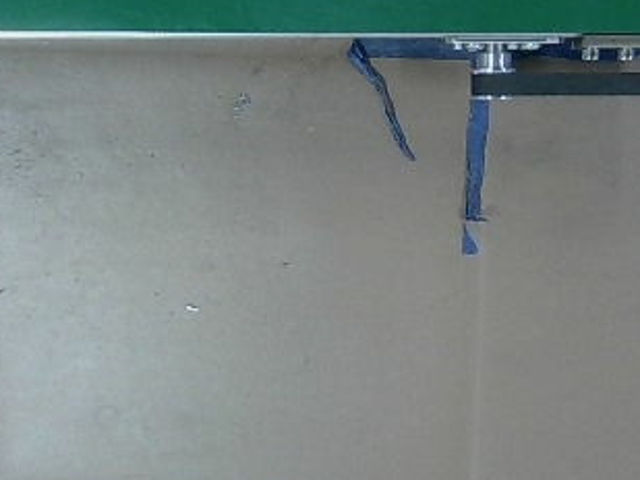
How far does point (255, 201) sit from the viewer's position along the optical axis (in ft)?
1.585

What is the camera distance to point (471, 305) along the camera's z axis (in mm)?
484

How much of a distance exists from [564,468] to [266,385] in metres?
0.156

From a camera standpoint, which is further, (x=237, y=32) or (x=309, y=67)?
(x=309, y=67)

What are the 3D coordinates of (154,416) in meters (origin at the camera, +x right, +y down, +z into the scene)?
(-0.085, 0.090, 0.503)

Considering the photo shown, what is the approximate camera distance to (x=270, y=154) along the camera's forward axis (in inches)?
18.86

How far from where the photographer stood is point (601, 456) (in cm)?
49.1

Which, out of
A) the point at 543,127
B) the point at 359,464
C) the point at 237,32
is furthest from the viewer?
the point at 359,464

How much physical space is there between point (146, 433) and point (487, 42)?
0.263m

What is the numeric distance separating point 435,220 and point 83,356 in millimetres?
193

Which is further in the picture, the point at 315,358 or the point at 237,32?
the point at 315,358

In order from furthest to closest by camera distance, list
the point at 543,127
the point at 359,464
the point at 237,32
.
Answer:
the point at 359,464 → the point at 543,127 → the point at 237,32

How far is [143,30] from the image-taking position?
15.82 inches

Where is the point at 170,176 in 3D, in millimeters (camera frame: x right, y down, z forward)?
(-75, -32, 484)

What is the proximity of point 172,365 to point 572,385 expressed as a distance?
20.2 centimetres

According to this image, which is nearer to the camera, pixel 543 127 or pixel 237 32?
pixel 237 32

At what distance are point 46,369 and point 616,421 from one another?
0.290 m

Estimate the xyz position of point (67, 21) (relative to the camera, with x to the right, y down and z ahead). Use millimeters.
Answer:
(-107, -92, 404)

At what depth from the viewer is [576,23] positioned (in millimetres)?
390

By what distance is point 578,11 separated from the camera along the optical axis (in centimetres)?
39.0

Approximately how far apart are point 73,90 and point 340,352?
0.188 m

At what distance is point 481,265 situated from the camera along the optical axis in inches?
18.93

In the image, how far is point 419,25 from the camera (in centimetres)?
39.5
